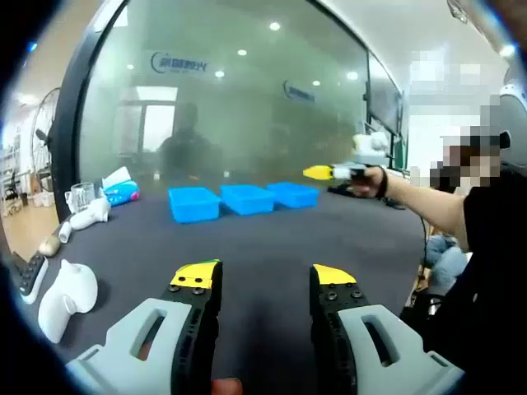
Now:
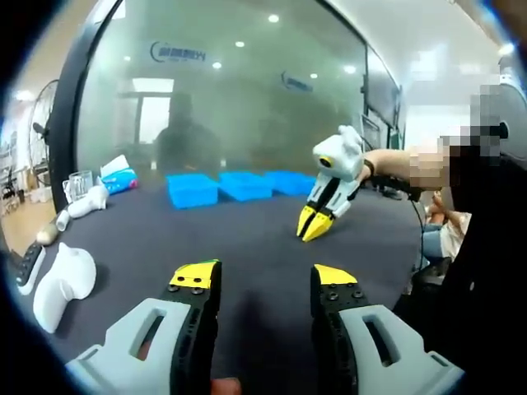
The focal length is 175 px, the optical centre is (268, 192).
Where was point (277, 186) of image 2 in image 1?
[279, 199]
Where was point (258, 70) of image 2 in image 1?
[261, 79]
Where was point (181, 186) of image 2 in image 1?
[183, 198]
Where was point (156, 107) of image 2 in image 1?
[159, 115]
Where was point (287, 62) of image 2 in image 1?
[289, 71]
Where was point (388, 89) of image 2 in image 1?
[390, 95]
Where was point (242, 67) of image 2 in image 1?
[244, 76]
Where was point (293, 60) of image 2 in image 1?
[295, 69]
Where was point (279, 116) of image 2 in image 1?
[282, 126]
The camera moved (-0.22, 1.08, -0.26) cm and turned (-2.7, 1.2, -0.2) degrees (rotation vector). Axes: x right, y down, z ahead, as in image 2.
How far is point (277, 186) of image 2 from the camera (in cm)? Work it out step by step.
Match in image 1: (279, 199)
Lens distortion: small
Corrected for the turn = (279, 199) rotated by (2.7, -1.2, 0.2) degrees = (275, 191)
Parallax in y = 191 − 186 = 5 px, too small to triangulate
Depth by eye ≈ 61.4 cm
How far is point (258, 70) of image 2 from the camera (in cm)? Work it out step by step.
Match in image 1: (261, 79)
Lens distortion: too large to triangulate
Depth by eye ≈ 67.3 cm
